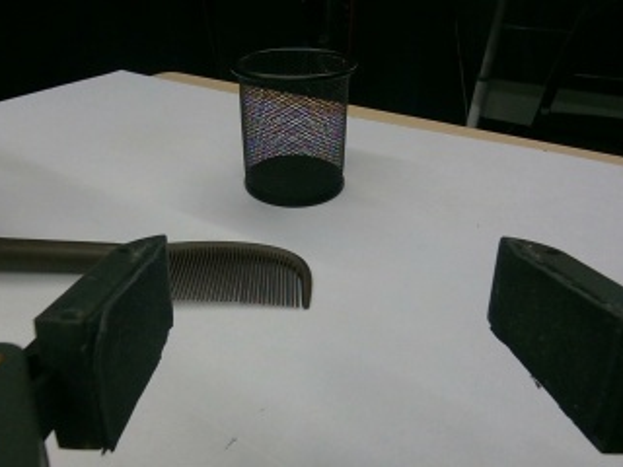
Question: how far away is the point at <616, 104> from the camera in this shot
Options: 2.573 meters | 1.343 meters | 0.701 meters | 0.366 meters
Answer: 1.343 meters

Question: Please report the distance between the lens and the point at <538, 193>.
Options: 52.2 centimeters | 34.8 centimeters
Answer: 34.8 centimeters

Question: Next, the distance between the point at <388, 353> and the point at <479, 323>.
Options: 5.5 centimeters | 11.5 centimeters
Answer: 5.5 centimeters

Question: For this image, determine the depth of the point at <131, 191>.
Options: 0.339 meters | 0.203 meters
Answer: 0.339 meters

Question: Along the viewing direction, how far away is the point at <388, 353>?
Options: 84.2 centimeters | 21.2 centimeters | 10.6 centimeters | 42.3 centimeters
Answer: 21.2 centimeters

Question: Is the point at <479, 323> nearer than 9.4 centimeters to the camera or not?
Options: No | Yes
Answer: No

